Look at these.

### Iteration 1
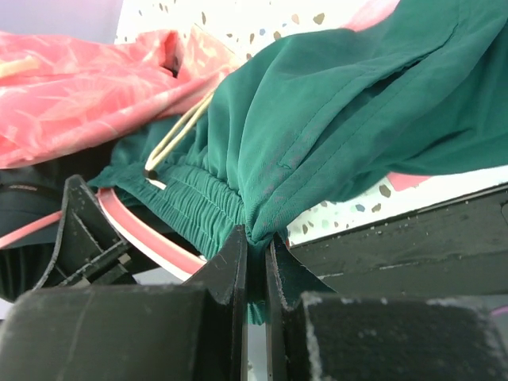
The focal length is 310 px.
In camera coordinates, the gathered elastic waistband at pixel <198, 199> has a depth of 8.3 inches.
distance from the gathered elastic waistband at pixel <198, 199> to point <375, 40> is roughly 8.2 inches
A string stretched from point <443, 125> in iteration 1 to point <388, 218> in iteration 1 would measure 7.2 inches.

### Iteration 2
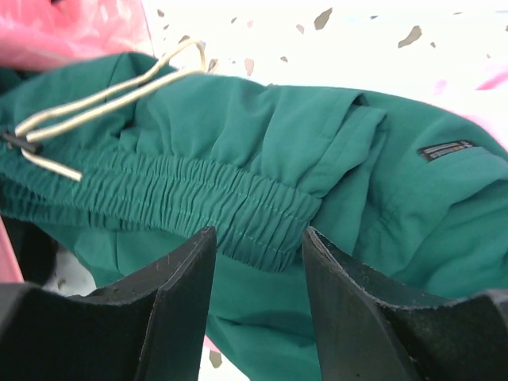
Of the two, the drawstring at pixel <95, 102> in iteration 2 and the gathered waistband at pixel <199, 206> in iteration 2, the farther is the drawstring.
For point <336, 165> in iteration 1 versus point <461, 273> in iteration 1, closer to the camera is point <336, 165> in iteration 1.
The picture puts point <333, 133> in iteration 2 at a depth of 6.5 inches.
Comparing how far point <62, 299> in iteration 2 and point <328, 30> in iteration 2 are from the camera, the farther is point <328, 30> in iteration 2.
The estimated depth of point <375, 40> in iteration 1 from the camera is 10.8 inches.
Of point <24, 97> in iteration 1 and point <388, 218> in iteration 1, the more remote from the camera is point <388, 218> in iteration 1.
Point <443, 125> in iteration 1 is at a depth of 10.8 inches.
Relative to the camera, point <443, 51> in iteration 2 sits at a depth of 8.4 inches.
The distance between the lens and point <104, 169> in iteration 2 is 7.8 inches.
